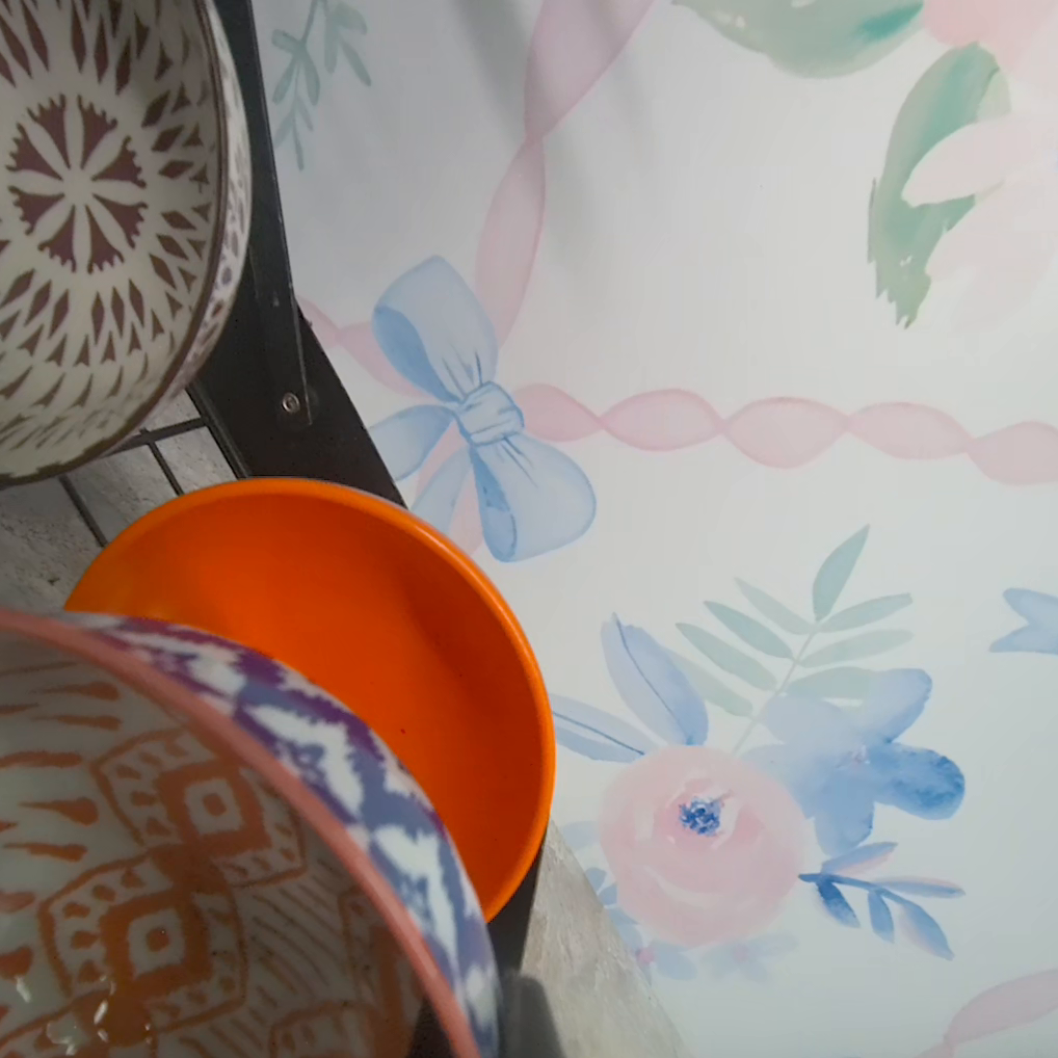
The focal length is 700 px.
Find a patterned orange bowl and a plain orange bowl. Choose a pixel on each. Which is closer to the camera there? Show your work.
Patterned orange bowl: pixel (71, 842), depth ~ 12.1 cm
Plain orange bowl: pixel (299, 569), depth ~ 15.1 cm
Depths: 12.1 < 15.1
Closer to the camera: patterned orange bowl
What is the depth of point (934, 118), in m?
0.265
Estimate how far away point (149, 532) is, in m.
0.139
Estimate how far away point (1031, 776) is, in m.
0.369
